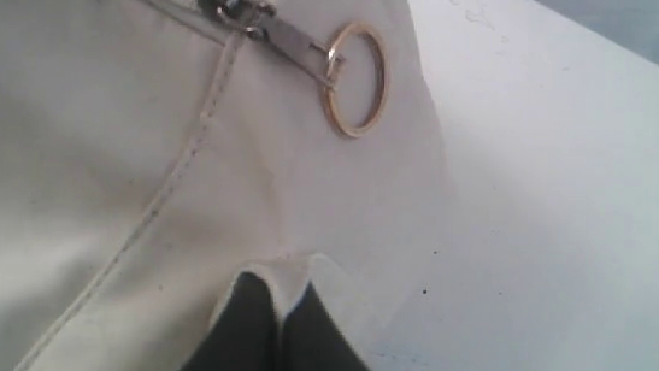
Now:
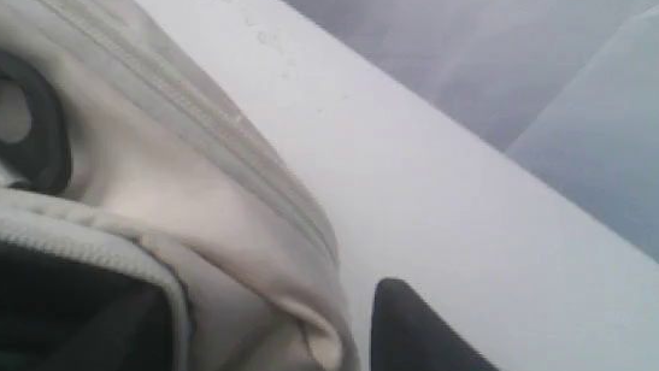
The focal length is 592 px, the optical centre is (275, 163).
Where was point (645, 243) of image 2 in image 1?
out of view
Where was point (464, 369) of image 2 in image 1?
on the gripper
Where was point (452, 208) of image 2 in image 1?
out of view
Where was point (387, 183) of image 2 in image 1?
[633, 152]
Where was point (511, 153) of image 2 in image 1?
out of view
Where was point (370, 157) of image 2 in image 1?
[610, 126]
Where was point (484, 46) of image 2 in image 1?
out of view
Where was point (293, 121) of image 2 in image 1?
[520, 96]
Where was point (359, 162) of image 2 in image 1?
[599, 132]
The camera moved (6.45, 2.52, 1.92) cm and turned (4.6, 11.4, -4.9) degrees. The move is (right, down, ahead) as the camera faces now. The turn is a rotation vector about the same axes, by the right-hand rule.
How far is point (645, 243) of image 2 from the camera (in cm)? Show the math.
Match in image 1: out of view, so can't triangulate
Depth ~ 40.2 cm
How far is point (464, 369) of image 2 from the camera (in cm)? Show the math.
Match in image 1: it moves with the camera, so can't triangulate
Depth ~ 8.5 cm
